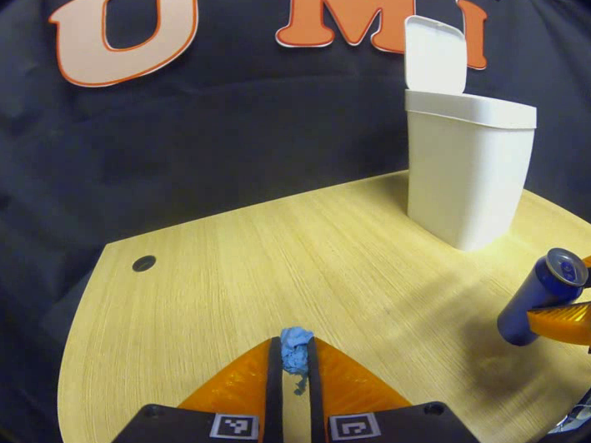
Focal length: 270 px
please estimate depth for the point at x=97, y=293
The point at x=97, y=293 sits about 36.4cm away.

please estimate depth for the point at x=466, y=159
The point at x=466, y=159 sits about 31.3cm away.

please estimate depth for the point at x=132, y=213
The point at x=132, y=213 sits about 47.3cm away.

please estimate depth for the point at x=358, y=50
The point at x=358, y=50 sits about 41.5cm away.

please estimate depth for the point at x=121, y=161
The point at x=121, y=161 sits about 40.6cm away.

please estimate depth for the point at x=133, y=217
The point at x=133, y=217 sits about 47.9cm away.

